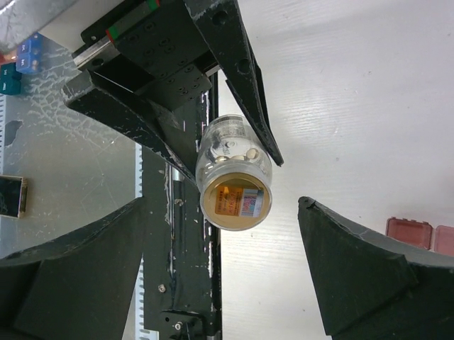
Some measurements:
L/R offset from the fingertips to the red box at [413, 233]	0.186 m right
end effector advance needed to reach the red box at [413, 233]	0.041 m
